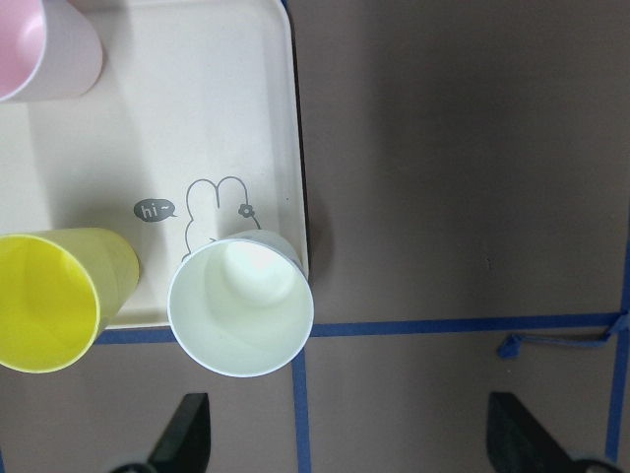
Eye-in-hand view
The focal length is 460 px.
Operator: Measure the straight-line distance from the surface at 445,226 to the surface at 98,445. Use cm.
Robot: about 31.0cm
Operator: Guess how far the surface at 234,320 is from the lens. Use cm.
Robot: about 29.6cm
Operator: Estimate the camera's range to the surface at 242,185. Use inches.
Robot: about 12.2in
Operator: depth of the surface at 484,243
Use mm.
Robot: about 320mm
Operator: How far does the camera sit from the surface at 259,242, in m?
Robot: about 0.236m
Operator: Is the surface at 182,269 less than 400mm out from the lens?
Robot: yes
